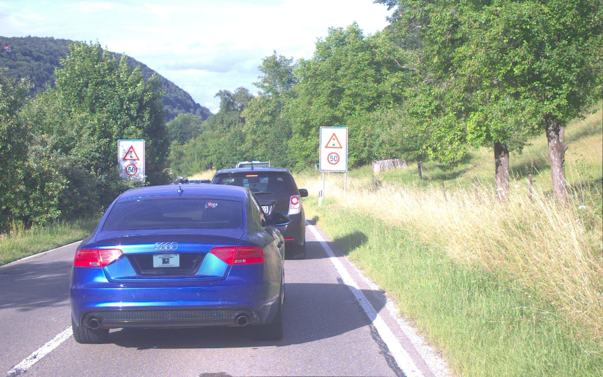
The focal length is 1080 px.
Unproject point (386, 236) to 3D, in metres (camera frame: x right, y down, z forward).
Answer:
(1.70, 1.00, 20.96)

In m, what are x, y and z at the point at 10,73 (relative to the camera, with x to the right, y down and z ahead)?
(-7.95, -3.05, 29.62)

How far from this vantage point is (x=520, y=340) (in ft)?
29.0

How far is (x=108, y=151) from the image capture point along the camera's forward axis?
53.5 m

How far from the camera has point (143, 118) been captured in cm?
5704

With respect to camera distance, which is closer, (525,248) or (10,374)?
(10,374)

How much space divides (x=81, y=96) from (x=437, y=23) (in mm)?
32528

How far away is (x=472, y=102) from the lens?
26.3 metres

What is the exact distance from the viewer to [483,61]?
70.2ft

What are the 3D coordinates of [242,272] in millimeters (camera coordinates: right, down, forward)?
(-456, 692, 8567)

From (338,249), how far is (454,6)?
5785 millimetres

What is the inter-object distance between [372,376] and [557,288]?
3.19 meters

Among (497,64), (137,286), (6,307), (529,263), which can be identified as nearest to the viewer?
(137,286)

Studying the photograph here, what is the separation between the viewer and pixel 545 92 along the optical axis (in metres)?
21.8

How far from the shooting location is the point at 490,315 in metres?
10.3

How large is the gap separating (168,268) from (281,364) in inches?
46.2

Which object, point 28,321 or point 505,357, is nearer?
point 505,357

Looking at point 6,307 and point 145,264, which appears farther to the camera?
point 6,307

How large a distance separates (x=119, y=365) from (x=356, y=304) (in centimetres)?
434

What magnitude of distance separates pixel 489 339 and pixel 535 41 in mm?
12153

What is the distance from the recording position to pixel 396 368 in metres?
8.18

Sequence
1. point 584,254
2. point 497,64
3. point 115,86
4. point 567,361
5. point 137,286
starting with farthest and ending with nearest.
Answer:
point 115,86 > point 497,64 > point 584,254 > point 137,286 > point 567,361

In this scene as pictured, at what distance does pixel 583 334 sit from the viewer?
8.51m
